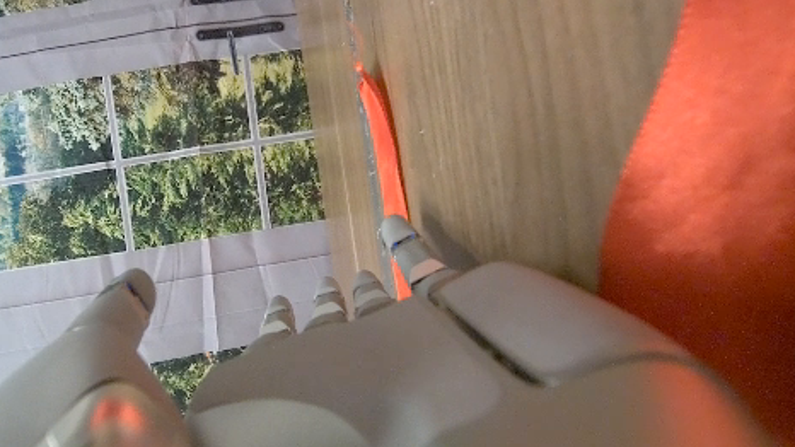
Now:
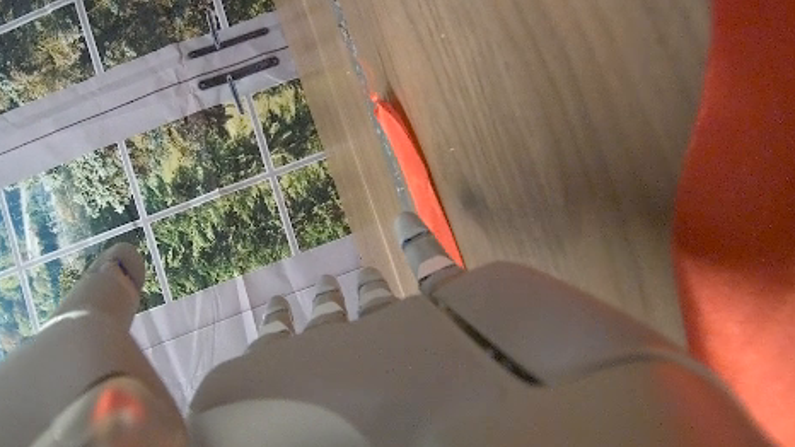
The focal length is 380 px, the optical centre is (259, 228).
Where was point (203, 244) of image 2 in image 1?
[175, 200]
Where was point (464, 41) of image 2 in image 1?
[450, 9]
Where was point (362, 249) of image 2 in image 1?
[333, 236]
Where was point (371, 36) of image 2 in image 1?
[368, 3]
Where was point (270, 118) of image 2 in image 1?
[264, 85]
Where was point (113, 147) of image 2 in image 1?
[97, 80]
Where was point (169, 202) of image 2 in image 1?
[147, 149]
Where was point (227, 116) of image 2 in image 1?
[221, 74]
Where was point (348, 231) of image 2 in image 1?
[323, 216]
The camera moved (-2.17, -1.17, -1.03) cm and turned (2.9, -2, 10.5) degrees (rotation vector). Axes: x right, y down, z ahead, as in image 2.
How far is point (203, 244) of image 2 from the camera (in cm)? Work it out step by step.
In image 1: (175, 200)
Lens distortion: small
Without the rotation = (175, 200) rotated by (-2.9, 2, -10.5) degrees = (187, 234)
Disparity in x = 187 - 203 = -16 px
Pixels from centre = 187 - 259 = -72 px
Depth = (focal length * move right - pixels from centre * move ahead) / disparity = (380 * (-2.17) - (-72) * (-1.03)) / (-16) = (-824.6 - 74.16) / (-16) = -898.76 / (-16) = 56.2 cm
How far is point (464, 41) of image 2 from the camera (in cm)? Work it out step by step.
In image 1: (450, 9)
Lens distortion: small, but non-square pixels can throw off triangulation
Estimated depth ≈ 16.0 cm
